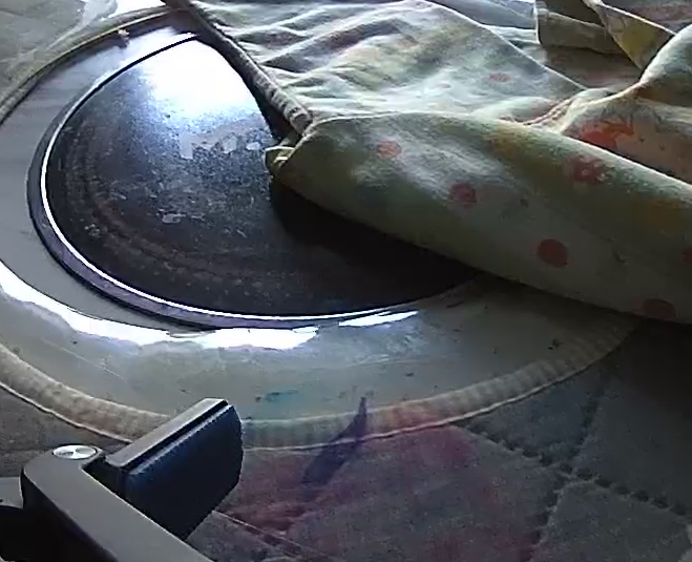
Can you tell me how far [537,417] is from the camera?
205mm

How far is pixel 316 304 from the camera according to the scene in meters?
0.25

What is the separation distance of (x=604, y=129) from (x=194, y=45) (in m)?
0.23

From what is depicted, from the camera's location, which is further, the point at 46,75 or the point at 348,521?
the point at 46,75

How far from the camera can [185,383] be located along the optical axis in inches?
8.79

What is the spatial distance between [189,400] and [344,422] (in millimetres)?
45

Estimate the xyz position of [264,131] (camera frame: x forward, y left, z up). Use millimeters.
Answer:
(326, 36, 62)

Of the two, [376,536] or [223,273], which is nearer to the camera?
[376,536]

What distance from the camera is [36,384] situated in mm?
221

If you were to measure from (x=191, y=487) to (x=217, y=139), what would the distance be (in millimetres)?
220

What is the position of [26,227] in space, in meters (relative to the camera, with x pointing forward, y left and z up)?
(0.284, 0.124, 0.018)

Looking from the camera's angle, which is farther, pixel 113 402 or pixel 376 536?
pixel 113 402

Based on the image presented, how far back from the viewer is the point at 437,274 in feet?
0.83

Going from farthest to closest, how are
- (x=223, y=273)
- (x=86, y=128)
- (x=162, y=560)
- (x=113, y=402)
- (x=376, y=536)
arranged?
(x=86, y=128), (x=223, y=273), (x=113, y=402), (x=376, y=536), (x=162, y=560)

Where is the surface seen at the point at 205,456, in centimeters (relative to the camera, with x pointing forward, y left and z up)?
(13.2, 2.5, -3.0)

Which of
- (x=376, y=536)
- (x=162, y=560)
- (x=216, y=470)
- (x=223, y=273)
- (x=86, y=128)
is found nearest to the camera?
(x=162, y=560)

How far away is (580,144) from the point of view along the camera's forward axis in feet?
0.78

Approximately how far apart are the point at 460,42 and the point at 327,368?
21.3cm

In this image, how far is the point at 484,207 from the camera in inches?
9.56

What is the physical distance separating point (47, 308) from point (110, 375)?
4.2 centimetres

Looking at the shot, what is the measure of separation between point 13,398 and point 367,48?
9.16 inches

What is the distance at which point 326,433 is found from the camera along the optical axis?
20.7cm

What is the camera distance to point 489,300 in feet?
0.79
